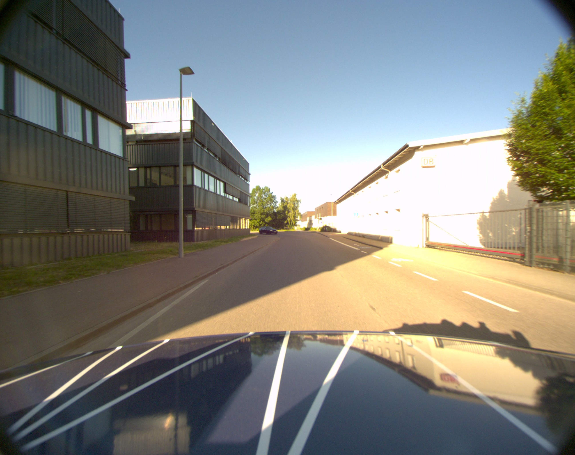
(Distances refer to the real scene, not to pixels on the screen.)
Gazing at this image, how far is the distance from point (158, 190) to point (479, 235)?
23.0 m

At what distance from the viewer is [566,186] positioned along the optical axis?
221 inches

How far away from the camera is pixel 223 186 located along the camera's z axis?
72.3ft

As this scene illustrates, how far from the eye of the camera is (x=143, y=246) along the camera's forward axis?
13.7 meters

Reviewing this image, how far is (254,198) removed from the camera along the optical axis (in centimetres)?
6037

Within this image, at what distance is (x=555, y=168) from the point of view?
5.57m

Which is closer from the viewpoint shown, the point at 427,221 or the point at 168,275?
the point at 168,275

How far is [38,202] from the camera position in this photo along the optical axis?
6.51m

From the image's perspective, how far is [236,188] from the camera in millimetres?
25182

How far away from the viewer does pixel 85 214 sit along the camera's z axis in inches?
312

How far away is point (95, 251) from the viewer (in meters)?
8.37

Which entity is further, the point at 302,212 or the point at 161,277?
the point at 302,212

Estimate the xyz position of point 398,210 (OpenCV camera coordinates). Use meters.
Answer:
(8.77, -1.51, 16.15)

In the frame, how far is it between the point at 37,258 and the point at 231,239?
14650 millimetres

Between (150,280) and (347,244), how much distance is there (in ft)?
49.8

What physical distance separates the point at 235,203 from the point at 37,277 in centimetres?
2014

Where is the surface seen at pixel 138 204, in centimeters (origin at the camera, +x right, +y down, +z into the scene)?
(-1205, -200, 1622)

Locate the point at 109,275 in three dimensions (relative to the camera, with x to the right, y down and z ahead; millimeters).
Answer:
(-5922, 1513, 6682)

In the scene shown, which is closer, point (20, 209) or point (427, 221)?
point (20, 209)

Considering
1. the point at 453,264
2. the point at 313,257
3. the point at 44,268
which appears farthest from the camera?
the point at 313,257

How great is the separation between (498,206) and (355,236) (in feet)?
52.0

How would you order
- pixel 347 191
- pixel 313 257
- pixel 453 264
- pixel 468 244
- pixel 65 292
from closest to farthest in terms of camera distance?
pixel 65 292, pixel 453 264, pixel 313 257, pixel 468 244, pixel 347 191

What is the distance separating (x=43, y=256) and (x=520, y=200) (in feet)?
77.1
